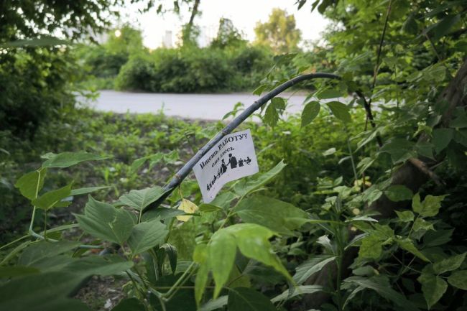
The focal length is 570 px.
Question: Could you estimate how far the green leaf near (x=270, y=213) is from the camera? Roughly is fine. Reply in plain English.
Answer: Looks like 61 cm.

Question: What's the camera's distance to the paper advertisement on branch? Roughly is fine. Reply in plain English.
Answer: Roughly 80 cm.

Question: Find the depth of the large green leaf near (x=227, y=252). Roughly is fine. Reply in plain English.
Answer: The camera is 51 cm from the large green leaf near (x=227, y=252).

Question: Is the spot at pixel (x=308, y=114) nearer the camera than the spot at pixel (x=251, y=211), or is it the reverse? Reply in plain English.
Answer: The spot at pixel (x=251, y=211) is nearer the lens.

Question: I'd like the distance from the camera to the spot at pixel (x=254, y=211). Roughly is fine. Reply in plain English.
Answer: I'd say 61 cm.

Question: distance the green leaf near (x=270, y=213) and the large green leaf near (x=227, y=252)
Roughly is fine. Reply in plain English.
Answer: My estimate is 11 cm.

